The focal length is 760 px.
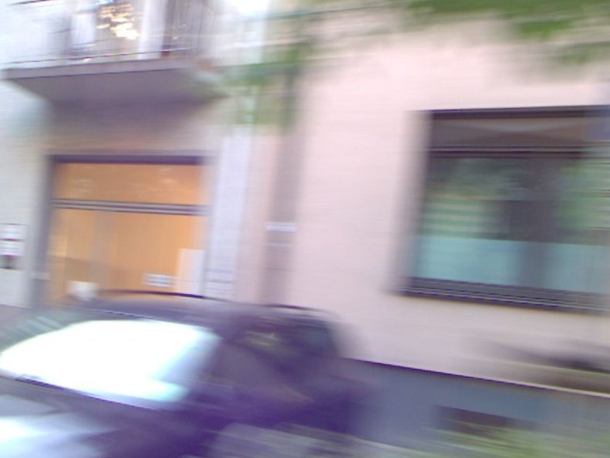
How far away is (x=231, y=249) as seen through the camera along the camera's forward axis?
956 centimetres

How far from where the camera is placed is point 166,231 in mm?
14406

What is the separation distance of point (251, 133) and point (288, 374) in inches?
77.3

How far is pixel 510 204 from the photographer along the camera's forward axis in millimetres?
13421

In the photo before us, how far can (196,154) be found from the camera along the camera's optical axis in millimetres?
9980

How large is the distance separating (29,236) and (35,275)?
1.84ft

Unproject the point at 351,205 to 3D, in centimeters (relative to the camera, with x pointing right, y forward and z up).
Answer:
(50, 892, 25)

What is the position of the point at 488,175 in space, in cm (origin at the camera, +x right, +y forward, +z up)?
(202, 909, 55)

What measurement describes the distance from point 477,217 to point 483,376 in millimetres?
1872

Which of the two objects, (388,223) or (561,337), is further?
(388,223)

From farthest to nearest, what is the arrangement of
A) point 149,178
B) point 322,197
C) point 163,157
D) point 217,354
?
point 149,178 → point 163,157 → point 322,197 → point 217,354

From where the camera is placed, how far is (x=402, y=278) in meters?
8.70

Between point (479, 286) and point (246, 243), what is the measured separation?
8.95ft

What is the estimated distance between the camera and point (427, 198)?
30.6 feet

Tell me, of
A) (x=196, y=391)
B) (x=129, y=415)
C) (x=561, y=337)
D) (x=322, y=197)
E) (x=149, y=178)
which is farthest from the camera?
(x=149, y=178)

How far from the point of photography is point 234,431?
4.19m

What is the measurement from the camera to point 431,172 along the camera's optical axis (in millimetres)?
9336

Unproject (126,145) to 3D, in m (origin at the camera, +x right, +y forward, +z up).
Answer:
(-2.46, 10.44, 1.12)

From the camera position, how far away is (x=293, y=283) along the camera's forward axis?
907 centimetres

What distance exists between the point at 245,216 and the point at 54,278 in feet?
11.4

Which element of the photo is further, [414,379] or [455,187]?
[455,187]

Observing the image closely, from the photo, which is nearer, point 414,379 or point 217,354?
point 217,354

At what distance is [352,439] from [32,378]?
2.87 metres
